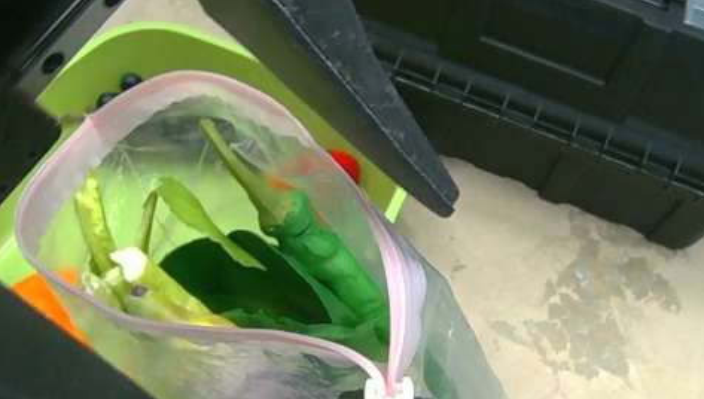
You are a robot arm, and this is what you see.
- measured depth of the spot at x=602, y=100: 46 cm
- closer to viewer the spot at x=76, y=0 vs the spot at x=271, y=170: the spot at x=76, y=0
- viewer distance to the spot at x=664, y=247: 56 cm
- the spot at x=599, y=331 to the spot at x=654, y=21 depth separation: 10 cm
